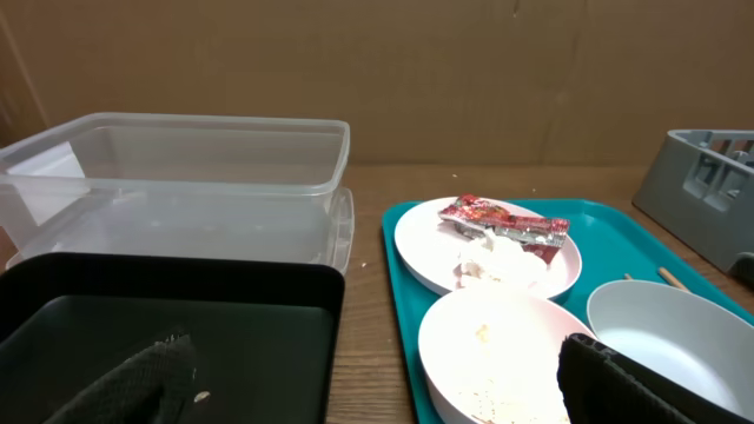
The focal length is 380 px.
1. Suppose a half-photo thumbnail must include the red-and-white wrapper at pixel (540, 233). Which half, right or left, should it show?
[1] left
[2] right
[2]
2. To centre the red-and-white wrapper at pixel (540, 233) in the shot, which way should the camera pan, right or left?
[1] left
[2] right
[2]
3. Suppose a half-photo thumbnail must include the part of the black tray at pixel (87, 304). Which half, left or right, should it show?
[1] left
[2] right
[1]
